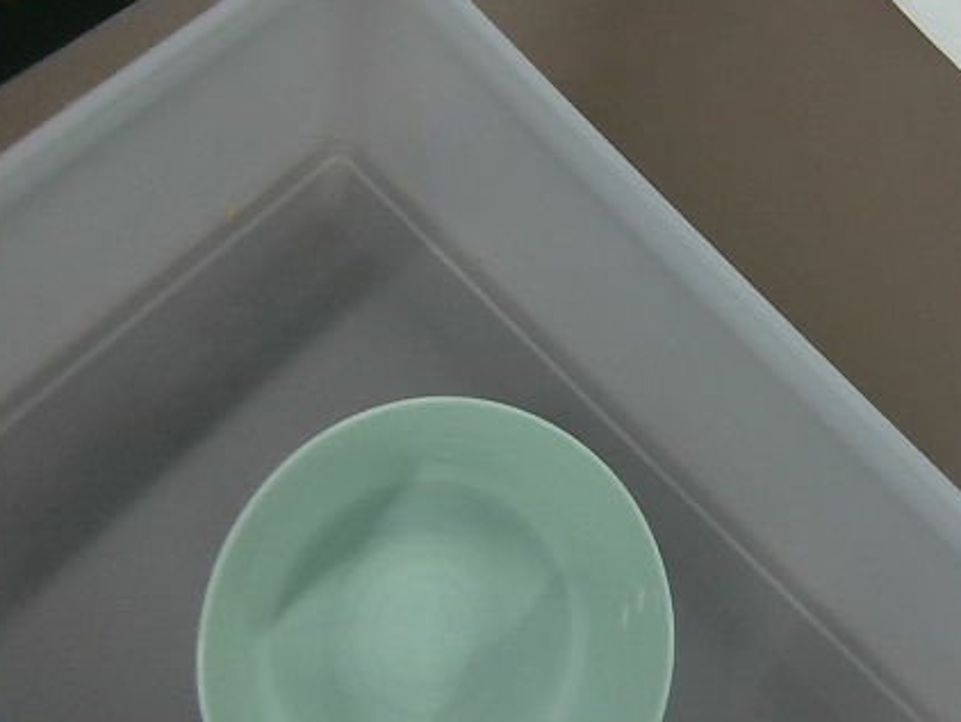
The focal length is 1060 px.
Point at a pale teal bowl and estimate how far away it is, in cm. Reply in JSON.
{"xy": [436, 613], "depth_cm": 31.0}
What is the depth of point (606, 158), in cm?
26.4
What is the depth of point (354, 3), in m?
0.28
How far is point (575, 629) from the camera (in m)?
0.32
